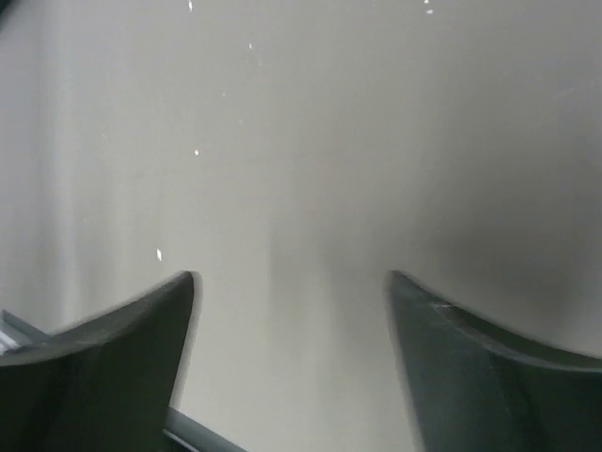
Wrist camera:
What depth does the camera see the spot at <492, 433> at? 7.3 centimeters
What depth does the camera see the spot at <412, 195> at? 15.9 centimeters
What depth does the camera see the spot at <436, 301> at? 11.1 centimeters
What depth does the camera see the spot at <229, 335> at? 23.8 centimeters
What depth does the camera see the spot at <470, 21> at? 14.3 centimeters
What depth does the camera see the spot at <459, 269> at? 14.7 centimeters
